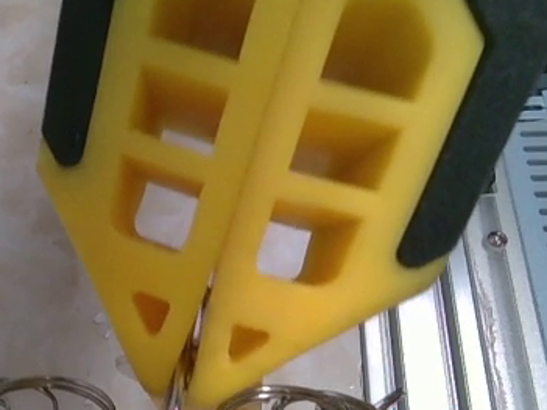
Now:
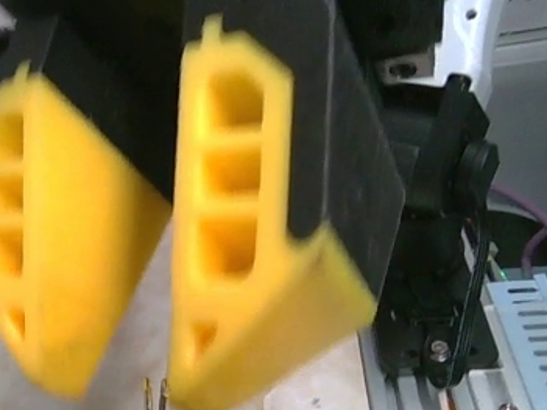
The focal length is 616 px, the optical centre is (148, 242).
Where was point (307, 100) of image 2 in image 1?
moved
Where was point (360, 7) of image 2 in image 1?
moved
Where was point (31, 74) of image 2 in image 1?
moved
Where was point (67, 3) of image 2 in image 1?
moved
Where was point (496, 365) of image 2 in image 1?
[489, 190]
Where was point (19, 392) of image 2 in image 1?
out of view
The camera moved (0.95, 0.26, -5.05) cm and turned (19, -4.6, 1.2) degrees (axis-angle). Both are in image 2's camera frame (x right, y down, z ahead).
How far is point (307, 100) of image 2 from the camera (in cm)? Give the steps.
Same point in image 1: it moved, so can't triangulate
Depth ≈ 9.0 cm
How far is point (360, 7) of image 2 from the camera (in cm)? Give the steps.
Same point in image 1: it moved, so can't triangulate
Depth ≈ 12.1 cm
